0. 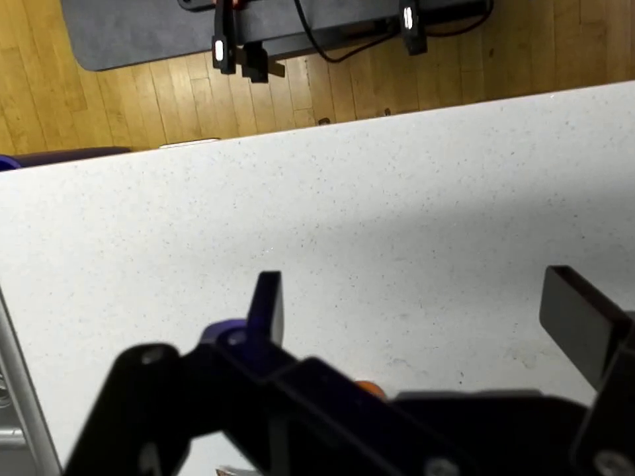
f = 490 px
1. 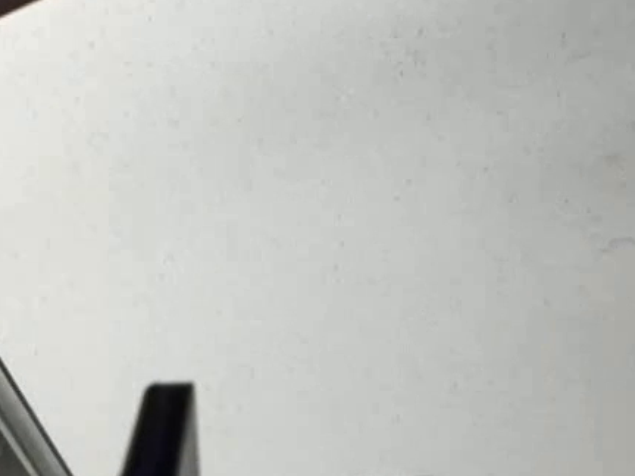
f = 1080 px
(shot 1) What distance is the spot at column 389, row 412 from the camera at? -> 813 mm
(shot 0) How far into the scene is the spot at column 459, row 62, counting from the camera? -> 1369 mm
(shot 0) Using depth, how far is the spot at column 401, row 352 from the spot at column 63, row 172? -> 454 mm
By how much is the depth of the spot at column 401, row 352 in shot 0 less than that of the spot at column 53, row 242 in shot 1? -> 258 mm
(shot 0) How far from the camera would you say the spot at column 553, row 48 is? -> 1305 mm
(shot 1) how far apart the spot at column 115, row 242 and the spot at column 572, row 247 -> 333 mm
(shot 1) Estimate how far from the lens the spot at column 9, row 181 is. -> 810 mm
